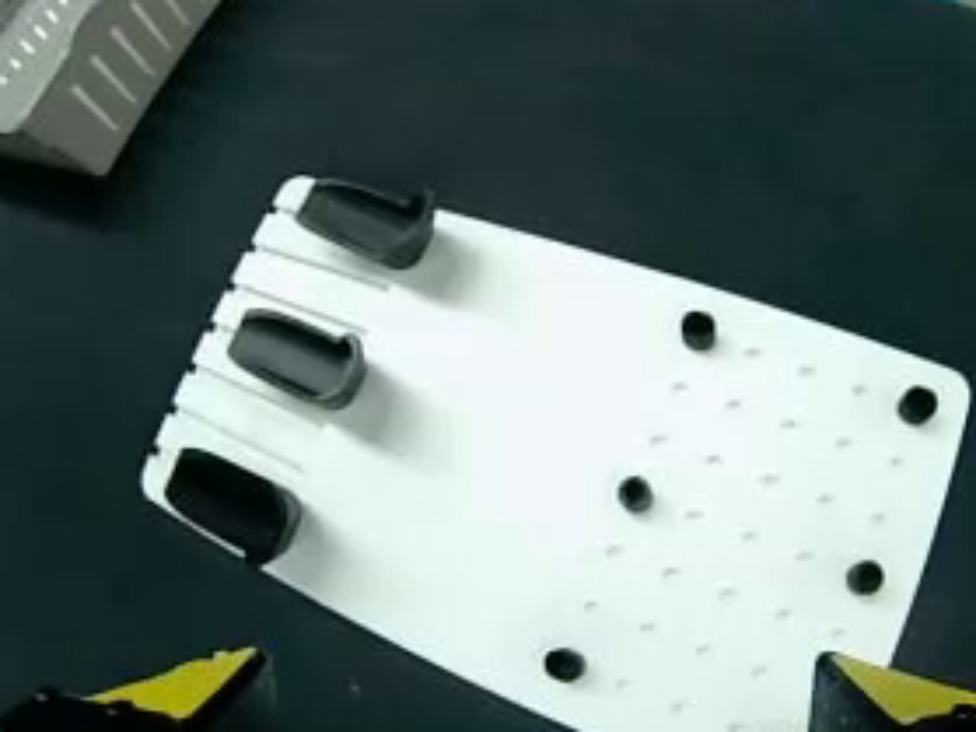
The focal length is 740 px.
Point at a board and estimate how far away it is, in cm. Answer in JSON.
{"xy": [599, 439], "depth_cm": 25.2}
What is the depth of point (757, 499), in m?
0.23
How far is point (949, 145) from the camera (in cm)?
26.3
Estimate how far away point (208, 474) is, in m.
0.24
